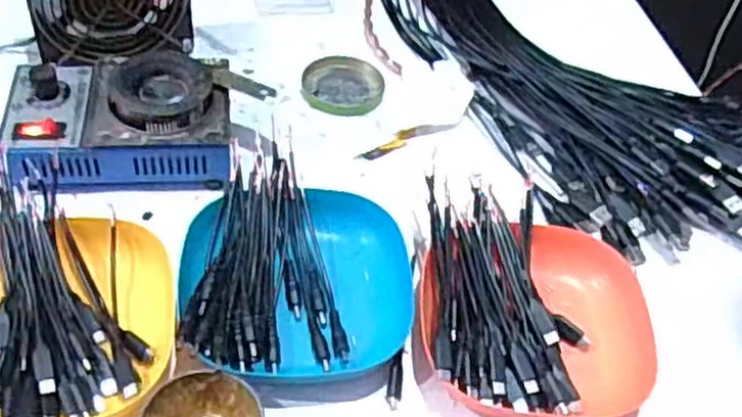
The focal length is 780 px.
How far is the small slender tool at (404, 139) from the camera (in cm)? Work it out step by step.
Edges: (359, 159), (447, 124)
Physical span across the line of sight ≈ 7.3 cm
Span in the image = √((447 − 359)² + (159 − 124)²) = 95 px
Depth = focal length × physical span / span in the image = 780 × 7.3 / 95 = 59.9 cm
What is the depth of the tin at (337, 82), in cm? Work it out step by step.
Edges: (301, 86), (385, 86)
Physical span across the line of sight ≈ 6.9 cm
Span in the image = 385 − 301 = 84 px
Depth = focal length × physical span / span in the image = 780 × 6.9 / 84 = 64.1 cm
